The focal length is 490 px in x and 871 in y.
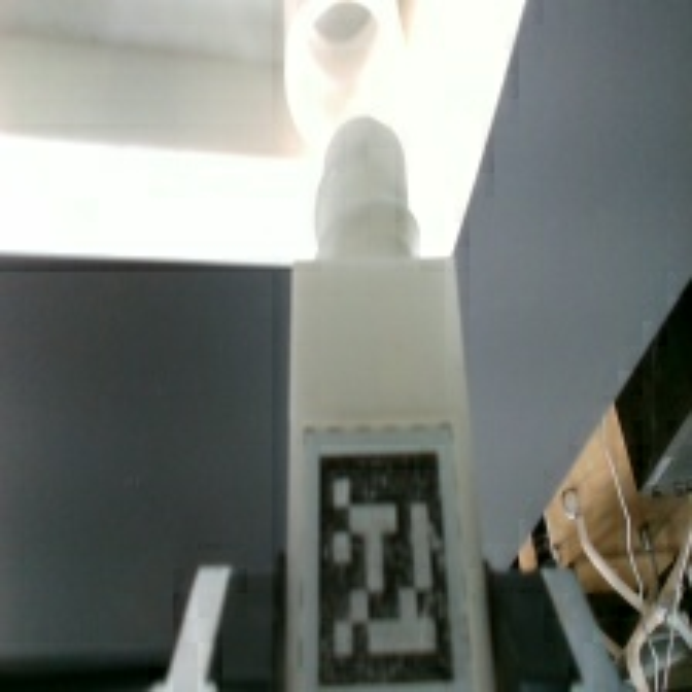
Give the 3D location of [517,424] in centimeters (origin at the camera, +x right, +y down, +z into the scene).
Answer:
(10.2, 2.9, 30.0)

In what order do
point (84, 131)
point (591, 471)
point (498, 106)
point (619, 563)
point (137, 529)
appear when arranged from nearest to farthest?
point (84, 131) < point (498, 106) < point (137, 529) < point (591, 471) < point (619, 563)

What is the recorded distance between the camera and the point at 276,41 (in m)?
0.16

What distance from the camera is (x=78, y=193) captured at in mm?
145

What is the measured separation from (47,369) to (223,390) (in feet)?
0.26

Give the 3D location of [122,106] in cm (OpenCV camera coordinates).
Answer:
(-6.7, -3.8, 14.3)

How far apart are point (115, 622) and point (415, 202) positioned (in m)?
0.33

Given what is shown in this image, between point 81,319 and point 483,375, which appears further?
point 483,375

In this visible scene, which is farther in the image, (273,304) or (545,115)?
(273,304)

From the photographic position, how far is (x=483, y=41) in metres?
0.14

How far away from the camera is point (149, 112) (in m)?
0.14

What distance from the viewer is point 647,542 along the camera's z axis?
230.0cm

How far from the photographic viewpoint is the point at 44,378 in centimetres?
23.0

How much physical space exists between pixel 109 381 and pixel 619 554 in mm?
2644

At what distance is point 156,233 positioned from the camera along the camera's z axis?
0.15 m

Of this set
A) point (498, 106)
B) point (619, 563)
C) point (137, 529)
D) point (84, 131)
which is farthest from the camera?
point (619, 563)

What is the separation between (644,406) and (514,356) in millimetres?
911

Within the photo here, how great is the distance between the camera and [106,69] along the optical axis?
147 mm

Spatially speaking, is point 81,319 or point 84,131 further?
point 81,319

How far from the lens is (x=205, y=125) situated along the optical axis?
0.477 feet

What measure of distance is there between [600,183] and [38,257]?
0.763 feet

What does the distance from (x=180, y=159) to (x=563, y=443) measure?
0.877ft

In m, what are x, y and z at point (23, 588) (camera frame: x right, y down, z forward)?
(-0.223, 0.095, 0.332)
